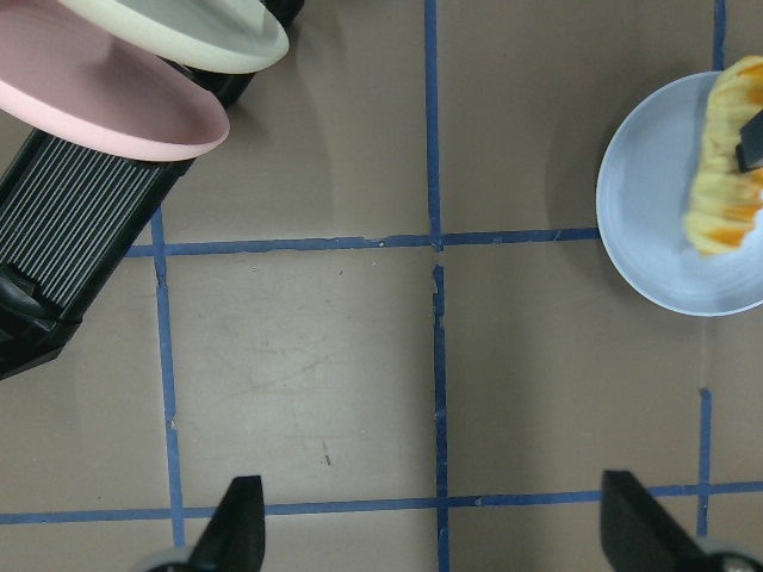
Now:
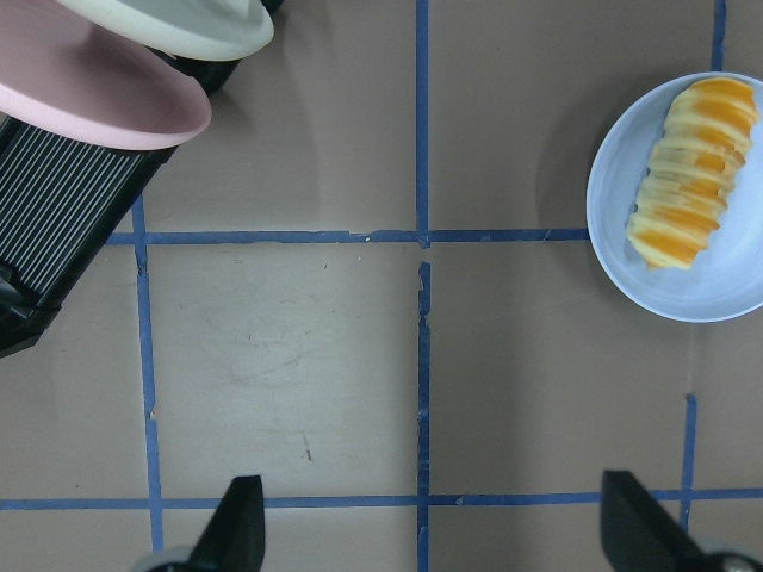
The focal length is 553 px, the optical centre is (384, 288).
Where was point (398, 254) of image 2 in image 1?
[412, 258]
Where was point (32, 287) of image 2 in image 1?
[54, 301]
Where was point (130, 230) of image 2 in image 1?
[149, 242]
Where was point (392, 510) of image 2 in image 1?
[412, 513]
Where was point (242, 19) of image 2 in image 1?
[257, 33]
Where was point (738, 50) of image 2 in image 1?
[740, 50]
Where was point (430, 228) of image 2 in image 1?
[443, 231]
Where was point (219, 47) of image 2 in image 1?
[235, 58]
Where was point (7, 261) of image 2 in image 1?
[30, 276]
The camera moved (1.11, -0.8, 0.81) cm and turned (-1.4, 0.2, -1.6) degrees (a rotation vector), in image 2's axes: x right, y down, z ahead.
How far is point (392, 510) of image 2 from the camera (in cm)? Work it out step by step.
Match in image 1: (412, 513)
Lens distortion: small
Corrected for the turn = (412, 513) rotated by (1.4, -0.2, 1.6) degrees = (404, 498)
Shift in x = 404 - 392 = 12 px
Pixels from centre = 404 - 384 = 20 px
Depth = (focal length * move right - pixels from centre * move ahead) / shift = (553 * 1.11 - 20 * 0.81) / 12 = (613.83 - 16.2) / 12 = 597.63 / 12 = 49.8 cm
